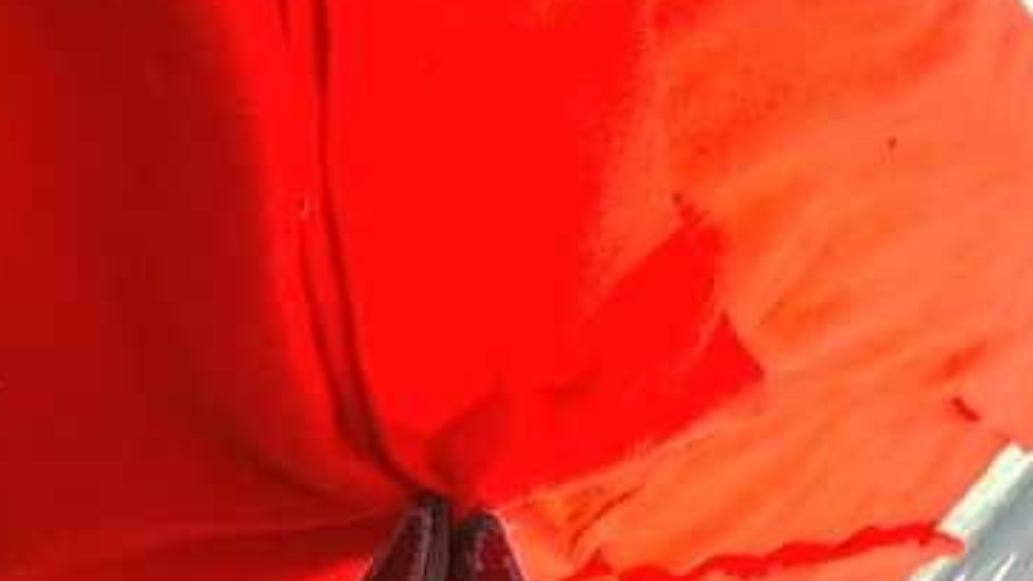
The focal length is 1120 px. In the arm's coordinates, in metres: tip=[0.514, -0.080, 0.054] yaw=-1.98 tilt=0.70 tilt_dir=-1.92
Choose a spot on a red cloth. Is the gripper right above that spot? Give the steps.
Red cloth: pixel (172, 143)
Going straight down, the gripper lands at: (347, 415)
Error right in the image ~ -0.015 m
Error up in the image ~ 0.055 m
Image right, in the arm's axes = (cos(yaw), sin(yaw)) = (cos(-1.98), sin(-1.98)) = (-0.398, -0.917)
Image up, in the arm's axes = (-sin(yaw), cos(yaw)) = (0.917, -0.398)
Move = error right * image right + error up * image up = -0.015 * (-0.398, -0.917) + 0.055 * (0.917, -0.398) = (0.056, -0.008) m
Goal = tip + move = (0.514, -0.080) + (0.056, -0.008) = (0.570, -0.088) m
Distance to move = sqrt(0.056**2 + (-0.008)**2) = 0.057 m
Lined up (within 0.02 m)? 0.057 >= 0.02, so no
